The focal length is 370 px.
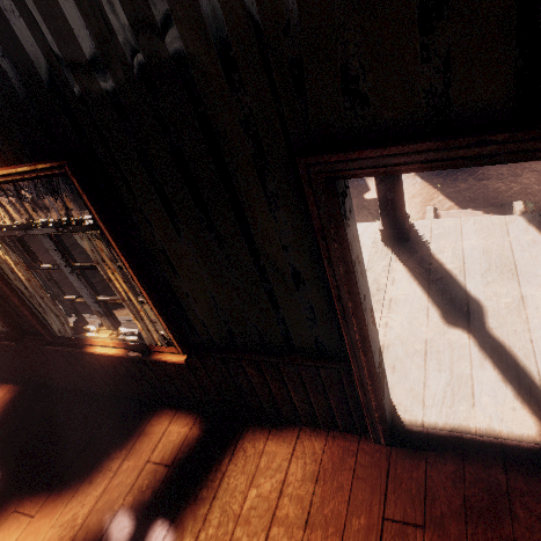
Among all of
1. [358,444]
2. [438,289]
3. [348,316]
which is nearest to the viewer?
[348,316]

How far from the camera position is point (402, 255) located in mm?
4470

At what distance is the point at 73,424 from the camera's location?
401cm

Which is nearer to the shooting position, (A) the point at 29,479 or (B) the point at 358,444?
(B) the point at 358,444

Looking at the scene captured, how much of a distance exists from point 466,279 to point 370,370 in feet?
7.05

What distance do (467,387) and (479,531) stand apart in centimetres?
96

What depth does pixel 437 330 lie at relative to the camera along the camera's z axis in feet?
11.3

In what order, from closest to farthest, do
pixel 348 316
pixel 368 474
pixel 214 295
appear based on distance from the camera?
pixel 348 316 < pixel 214 295 < pixel 368 474

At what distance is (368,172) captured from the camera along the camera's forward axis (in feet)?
4.87

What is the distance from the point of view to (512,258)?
151 inches

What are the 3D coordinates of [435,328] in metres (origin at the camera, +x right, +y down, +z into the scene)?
(1.59, 0.54, 3.47)

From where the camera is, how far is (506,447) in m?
2.54

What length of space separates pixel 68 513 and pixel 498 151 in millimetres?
3910

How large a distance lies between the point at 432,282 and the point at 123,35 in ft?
11.7

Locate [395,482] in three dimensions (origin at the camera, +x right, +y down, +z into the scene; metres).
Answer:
(0.88, 1.45, 2.63)

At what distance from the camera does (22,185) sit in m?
2.41

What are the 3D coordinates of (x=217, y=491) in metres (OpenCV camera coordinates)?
(-0.38, 1.65, 3.01)

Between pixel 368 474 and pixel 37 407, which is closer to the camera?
pixel 368 474

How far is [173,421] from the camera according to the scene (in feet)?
12.0

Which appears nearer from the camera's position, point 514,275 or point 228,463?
point 228,463

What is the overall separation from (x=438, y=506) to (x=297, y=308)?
62.1 inches

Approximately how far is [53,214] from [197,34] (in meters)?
1.59

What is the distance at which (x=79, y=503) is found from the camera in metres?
3.32
